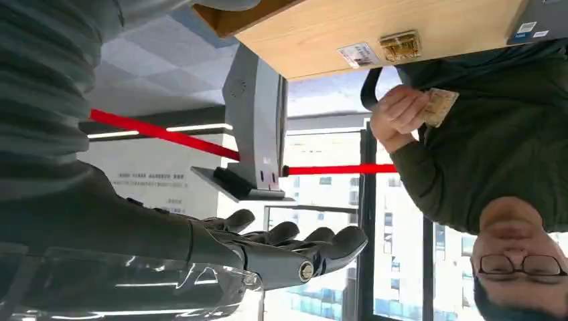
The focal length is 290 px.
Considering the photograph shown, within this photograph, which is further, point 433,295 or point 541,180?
point 433,295

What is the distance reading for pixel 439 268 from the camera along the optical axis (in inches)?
108.82

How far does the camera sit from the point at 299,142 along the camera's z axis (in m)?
3.78

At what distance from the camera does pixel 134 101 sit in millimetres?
3168

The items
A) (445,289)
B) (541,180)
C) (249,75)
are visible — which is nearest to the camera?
(541,180)

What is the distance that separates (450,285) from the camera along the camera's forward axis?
2.71 meters

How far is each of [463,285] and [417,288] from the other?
406 mm

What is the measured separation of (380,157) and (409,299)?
1517 millimetres

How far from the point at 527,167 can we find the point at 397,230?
2548 millimetres

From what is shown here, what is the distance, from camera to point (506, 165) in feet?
2.12

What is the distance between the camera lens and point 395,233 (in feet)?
9.85

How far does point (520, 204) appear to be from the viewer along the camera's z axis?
616 millimetres

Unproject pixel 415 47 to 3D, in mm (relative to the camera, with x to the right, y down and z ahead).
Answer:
(218, -193, 479)

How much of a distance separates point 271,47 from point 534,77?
0.63 meters

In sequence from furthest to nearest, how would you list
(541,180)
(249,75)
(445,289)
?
1. (445,289)
2. (249,75)
3. (541,180)

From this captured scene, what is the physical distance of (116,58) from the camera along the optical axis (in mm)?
2215

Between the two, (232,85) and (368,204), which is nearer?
(232,85)

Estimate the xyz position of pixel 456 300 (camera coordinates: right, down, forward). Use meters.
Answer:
(1.597, 1.286, 2.666)

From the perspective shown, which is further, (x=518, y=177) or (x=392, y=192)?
(x=392, y=192)

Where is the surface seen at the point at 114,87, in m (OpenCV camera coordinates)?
(-1.641, -0.727, 2.771)

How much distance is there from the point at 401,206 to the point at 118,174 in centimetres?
323.9

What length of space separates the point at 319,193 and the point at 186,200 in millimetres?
1521

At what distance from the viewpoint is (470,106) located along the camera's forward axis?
2.338 ft
